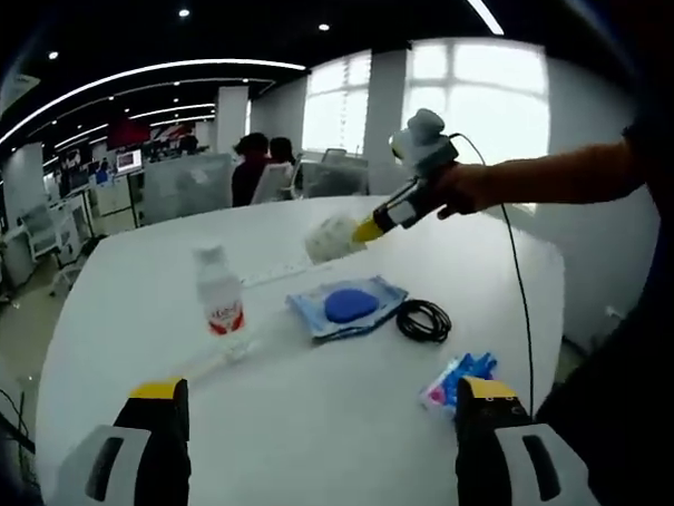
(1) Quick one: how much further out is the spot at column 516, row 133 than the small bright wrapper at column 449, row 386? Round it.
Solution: 136 centimeters
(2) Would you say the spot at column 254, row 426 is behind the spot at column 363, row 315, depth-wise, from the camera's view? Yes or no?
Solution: no
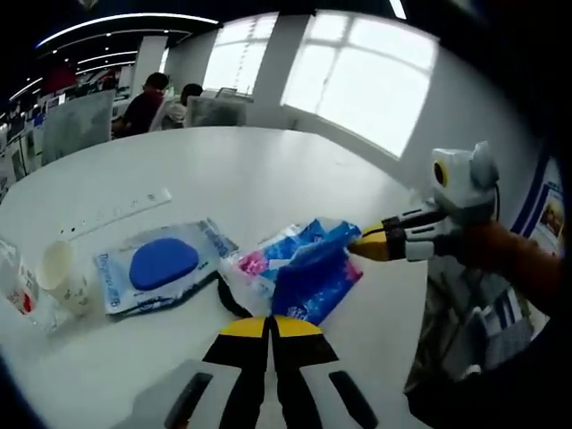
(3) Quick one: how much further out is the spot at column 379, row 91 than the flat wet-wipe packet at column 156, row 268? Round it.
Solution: 138 centimeters
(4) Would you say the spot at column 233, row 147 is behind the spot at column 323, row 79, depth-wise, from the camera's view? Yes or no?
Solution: no
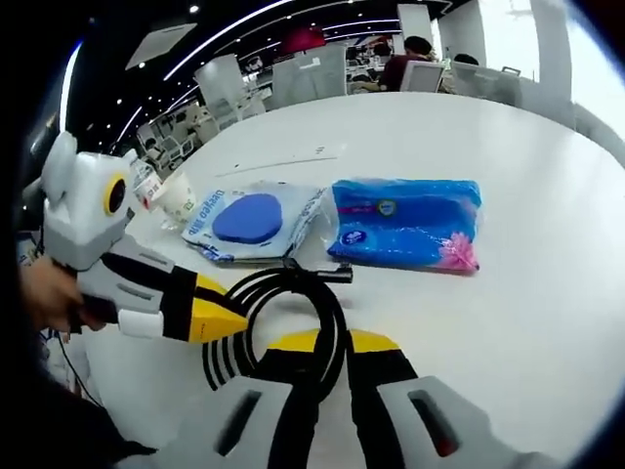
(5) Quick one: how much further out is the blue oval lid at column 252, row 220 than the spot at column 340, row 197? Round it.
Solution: 5 centimeters
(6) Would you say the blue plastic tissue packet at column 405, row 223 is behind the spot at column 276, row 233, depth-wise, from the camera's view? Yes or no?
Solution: no
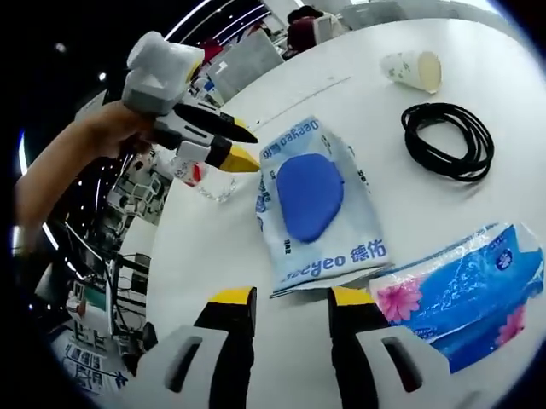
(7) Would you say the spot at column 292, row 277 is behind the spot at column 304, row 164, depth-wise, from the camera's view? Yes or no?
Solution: no
